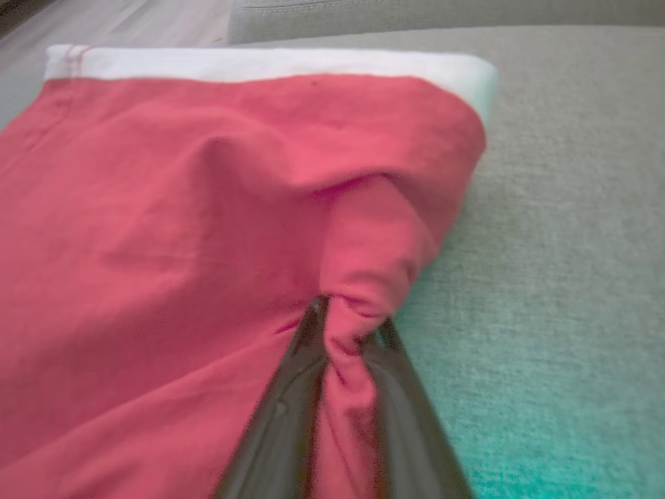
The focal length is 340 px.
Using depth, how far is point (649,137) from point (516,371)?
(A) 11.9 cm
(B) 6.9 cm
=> (A)
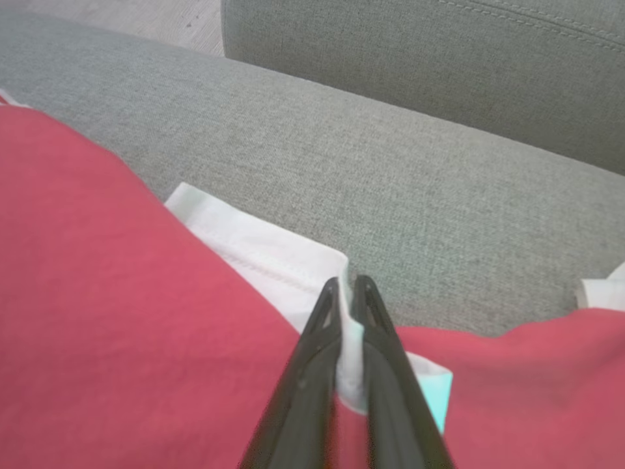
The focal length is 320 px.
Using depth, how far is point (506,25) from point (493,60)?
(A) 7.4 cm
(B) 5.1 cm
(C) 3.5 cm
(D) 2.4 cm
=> (D)
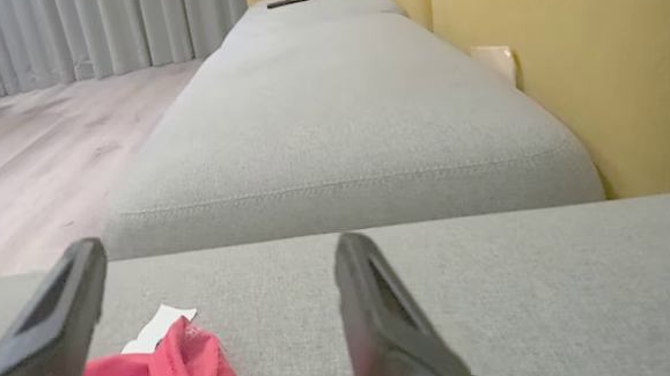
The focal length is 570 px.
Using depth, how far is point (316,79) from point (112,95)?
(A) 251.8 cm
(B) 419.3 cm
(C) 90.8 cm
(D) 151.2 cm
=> (A)
